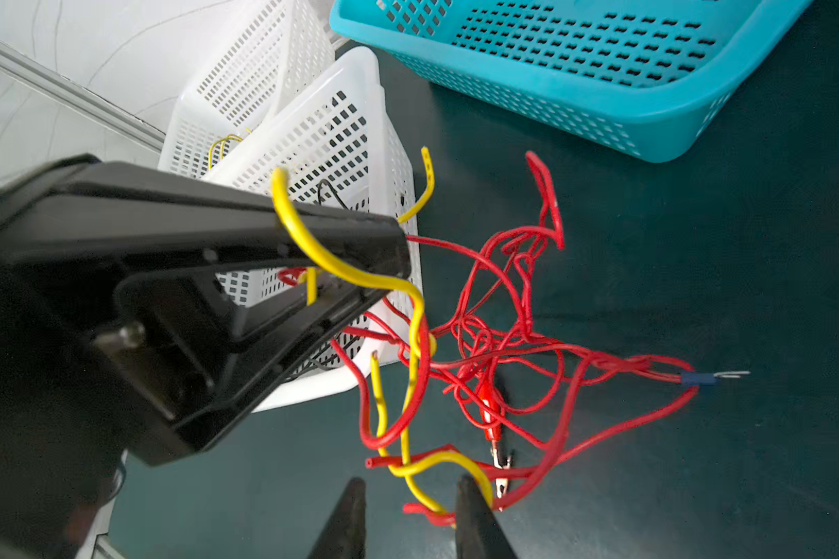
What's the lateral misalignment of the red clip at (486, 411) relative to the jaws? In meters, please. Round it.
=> 0.06 meters right, approximately.
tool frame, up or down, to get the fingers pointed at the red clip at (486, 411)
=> Go down.
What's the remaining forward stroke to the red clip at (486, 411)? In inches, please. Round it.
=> About 5 inches, forward only.
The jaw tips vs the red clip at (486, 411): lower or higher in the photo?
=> In the photo, the jaw tips appear lower than the red clip at (486, 411).
